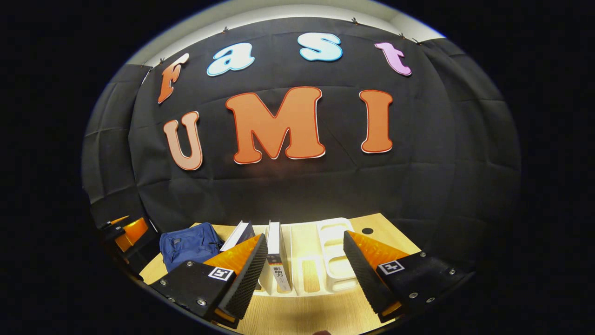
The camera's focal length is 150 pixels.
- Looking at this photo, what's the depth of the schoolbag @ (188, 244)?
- 44.0 cm
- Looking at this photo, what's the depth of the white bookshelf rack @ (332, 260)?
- 32.0 cm
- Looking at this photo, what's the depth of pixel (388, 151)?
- 59.6 cm
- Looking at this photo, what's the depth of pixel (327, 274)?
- 27.1 cm
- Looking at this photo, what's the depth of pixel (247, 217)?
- 71.8 cm
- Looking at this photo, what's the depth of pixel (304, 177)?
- 62.7 cm
